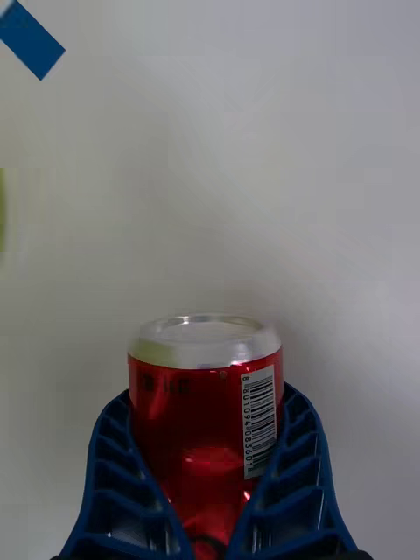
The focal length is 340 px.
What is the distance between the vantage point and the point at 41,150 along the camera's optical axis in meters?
0.174

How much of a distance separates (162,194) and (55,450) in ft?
0.463

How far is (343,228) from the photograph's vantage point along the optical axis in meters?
0.153

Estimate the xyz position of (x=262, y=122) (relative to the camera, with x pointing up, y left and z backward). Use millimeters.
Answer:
(73, -25, -157)

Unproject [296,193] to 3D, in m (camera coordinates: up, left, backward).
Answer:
(0.040, -0.040, -0.156)

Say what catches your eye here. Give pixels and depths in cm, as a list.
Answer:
- red can (205, 398): 10.4 cm

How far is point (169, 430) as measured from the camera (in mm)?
107

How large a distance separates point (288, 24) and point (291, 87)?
2.9 cm

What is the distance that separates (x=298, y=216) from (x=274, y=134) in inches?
1.56

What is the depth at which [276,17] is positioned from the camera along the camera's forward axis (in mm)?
156

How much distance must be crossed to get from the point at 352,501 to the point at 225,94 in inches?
7.72

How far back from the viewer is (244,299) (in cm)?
16.0

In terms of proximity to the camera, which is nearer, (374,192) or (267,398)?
(267,398)

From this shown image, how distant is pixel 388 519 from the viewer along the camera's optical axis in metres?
0.152

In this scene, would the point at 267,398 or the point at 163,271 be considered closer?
the point at 267,398

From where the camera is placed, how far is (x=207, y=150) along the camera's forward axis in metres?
0.161

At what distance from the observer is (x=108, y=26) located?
16.8 cm
